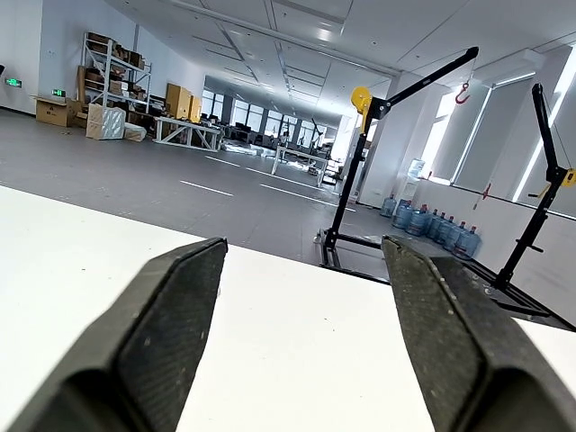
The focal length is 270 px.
The point at (87, 269) vs the point at (40, 369): is the first one nearer the camera? Answer: no
The point at (143, 229) is how far from the camera? Answer in a sentence. Answer: In this image, the depth of the point at (143, 229) is roughly 381 millimetres.
How far is the point at (175, 416) from me, looking through this camera? Answer in a sentence. Answer: Looking through the camera, the point at (175, 416) is about 67 millimetres away.
What depth would a depth sensor at the camera report for the point at (255, 348)? Answer in a sentence. Answer: In this image, the depth of the point at (255, 348) is roughly 231 millimetres.
the depth at the point at (126, 300)? Answer in a sentence. Answer: The distance between the lens and the point at (126, 300) is 59 millimetres.
What's the distance from my viewpoint to the point at (427, 260)? Answer in a sentence. Answer: The point at (427, 260) lies at roughly 71 millimetres from the camera.
